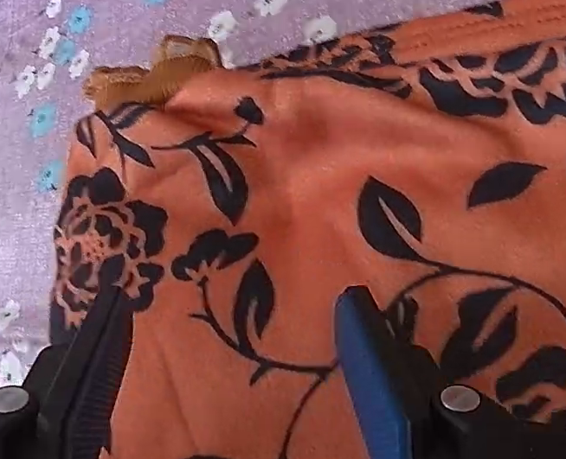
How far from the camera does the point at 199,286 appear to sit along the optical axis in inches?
6.18

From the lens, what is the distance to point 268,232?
0.524 ft

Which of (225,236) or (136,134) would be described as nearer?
(225,236)

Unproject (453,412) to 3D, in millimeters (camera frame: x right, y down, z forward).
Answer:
(26, 28, 74)

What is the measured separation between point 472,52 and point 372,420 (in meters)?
0.113

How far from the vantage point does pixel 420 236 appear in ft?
0.459

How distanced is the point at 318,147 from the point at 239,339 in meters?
0.063

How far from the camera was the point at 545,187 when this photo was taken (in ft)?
0.422

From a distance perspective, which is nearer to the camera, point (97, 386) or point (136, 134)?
point (97, 386)

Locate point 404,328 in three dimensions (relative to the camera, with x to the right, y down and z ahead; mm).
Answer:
(32, 26, 136)

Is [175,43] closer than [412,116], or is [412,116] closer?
[412,116]

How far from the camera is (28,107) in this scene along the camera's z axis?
0.324 meters

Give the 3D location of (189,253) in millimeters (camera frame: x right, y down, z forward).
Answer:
(-29, 8, 166)

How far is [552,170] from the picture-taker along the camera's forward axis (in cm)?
12.9

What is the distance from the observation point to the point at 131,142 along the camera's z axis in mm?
189

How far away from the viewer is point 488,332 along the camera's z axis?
124 millimetres

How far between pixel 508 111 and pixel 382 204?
0.148 feet

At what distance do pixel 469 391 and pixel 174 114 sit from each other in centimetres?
14.0

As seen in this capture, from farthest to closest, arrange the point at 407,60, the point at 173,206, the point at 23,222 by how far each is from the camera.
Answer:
1. the point at 23,222
2. the point at 173,206
3. the point at 407,60

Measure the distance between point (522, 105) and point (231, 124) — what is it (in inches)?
3.69

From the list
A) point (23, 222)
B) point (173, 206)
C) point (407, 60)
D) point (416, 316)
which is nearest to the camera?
point (416, 316)

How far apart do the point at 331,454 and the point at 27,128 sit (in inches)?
11.39

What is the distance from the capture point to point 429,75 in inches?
5.94
